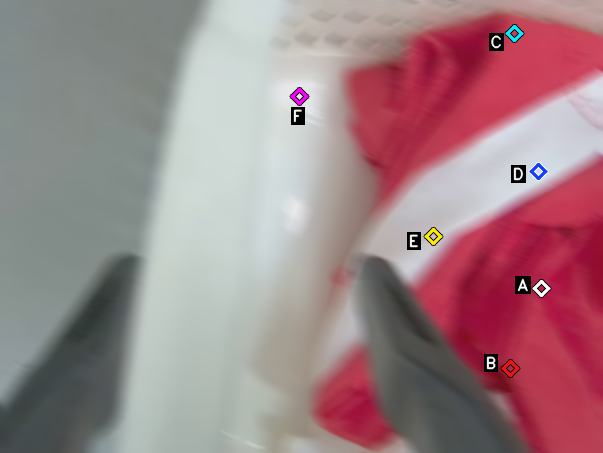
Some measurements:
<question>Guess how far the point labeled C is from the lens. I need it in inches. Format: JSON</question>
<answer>{"answer_in": 6.5}</answer>
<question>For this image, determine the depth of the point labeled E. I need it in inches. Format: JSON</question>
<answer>{"answer_in": 6.2}</answer>
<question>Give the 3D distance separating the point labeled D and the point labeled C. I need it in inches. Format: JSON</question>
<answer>{"answer_in": 1.6}</answer>
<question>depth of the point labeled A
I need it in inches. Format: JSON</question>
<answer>{"answer_in": 6.4}</answer>
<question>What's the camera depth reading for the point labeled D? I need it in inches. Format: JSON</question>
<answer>{"answer_in": 6.4}</answer>
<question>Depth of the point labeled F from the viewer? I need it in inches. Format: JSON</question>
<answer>{"answer_in": 7.3}</answer>
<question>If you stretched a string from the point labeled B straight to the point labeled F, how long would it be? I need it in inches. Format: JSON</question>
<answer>{"answer_in": 4.2}</answer>
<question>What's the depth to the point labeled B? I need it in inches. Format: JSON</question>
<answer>{"answer_in": 6.0}</answer>
